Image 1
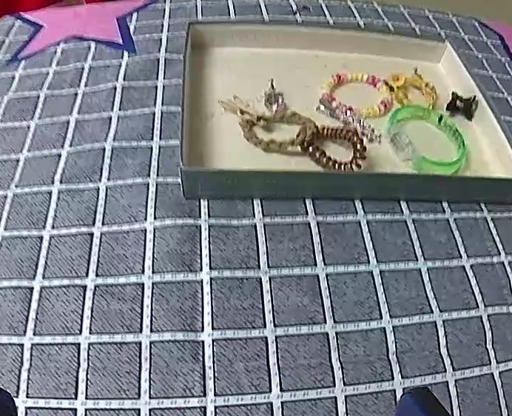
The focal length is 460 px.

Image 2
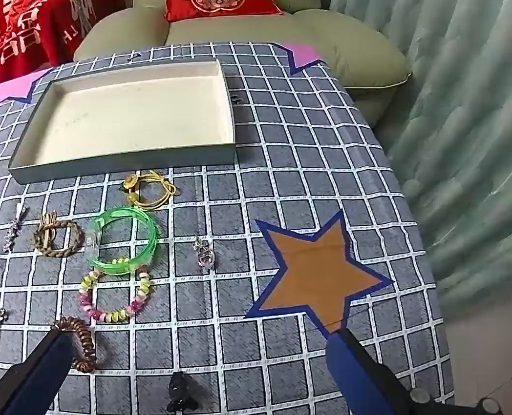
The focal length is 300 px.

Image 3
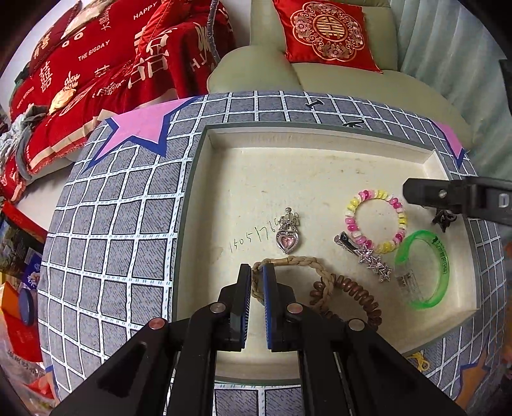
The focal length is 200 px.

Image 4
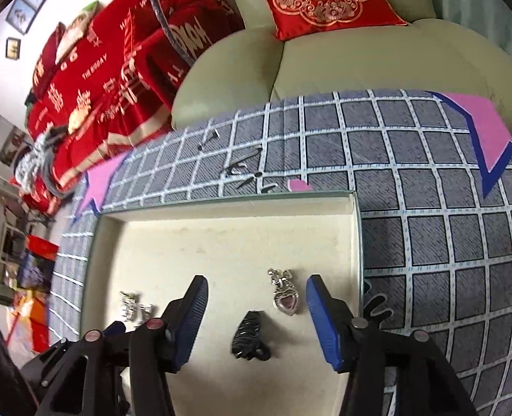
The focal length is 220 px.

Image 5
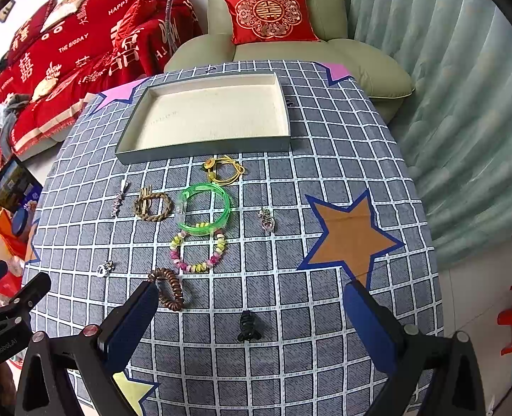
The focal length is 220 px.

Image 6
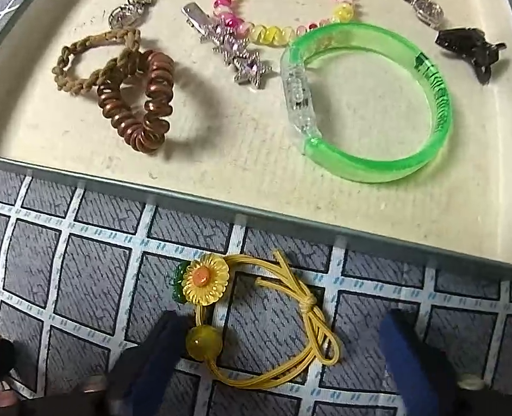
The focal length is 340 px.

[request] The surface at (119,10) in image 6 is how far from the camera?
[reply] I'd say 15.9 centimeters.
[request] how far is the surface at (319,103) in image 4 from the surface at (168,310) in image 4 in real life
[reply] They're about 22.5 centimeters apart.
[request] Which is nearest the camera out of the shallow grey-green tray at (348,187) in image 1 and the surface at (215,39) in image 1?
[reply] It's the shallow grey-green tray at (348,187) in image 1.
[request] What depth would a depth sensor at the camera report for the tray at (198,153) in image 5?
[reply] It's roughly 32.7 centimeters from the lens.
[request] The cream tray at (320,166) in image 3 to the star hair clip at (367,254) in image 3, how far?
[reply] Just about 9.8 centimeters.
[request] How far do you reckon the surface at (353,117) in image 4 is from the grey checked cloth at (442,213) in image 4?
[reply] Approximately 12.0 centimeters.
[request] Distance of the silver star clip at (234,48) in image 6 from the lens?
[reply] The camera is 14.3 centimeters from the silver star clip at (234,48) in image 6.
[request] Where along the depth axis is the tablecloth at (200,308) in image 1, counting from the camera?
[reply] Looks like 28.4 centimeters.
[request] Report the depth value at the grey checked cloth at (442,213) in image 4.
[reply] That's 12.6 centimeters.
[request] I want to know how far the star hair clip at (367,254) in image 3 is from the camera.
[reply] About 14.3 centimeters.
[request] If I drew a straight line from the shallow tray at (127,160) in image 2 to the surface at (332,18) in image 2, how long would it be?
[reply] Roughly 100.0 centimeters in a straight line.
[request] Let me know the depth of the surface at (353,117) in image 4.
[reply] That's 18.8 centimeters.
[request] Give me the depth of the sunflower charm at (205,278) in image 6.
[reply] The camera is 11.2 centimeters from the sunflower charm at (205,278) in image 6.
